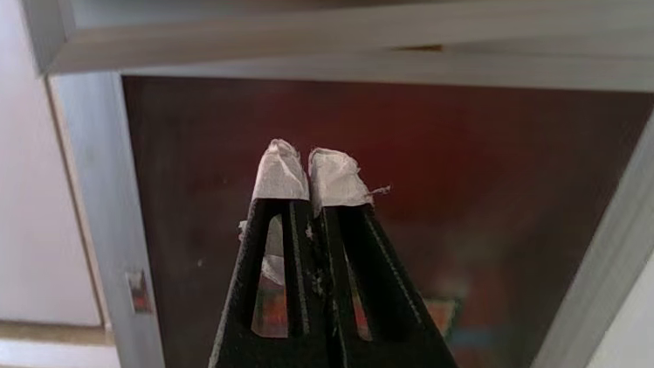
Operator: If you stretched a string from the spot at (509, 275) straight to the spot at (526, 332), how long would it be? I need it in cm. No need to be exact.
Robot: 12
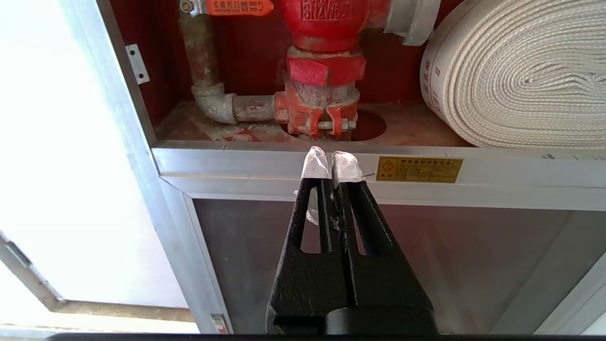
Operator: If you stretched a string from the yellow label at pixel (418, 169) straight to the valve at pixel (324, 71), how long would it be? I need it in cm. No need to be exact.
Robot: 15
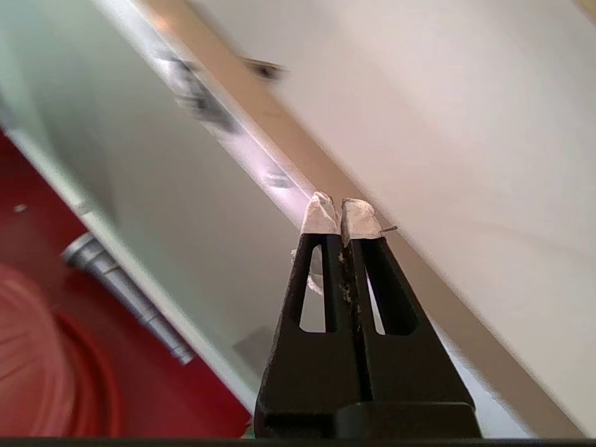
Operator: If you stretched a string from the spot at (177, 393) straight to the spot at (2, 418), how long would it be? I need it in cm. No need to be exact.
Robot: 22
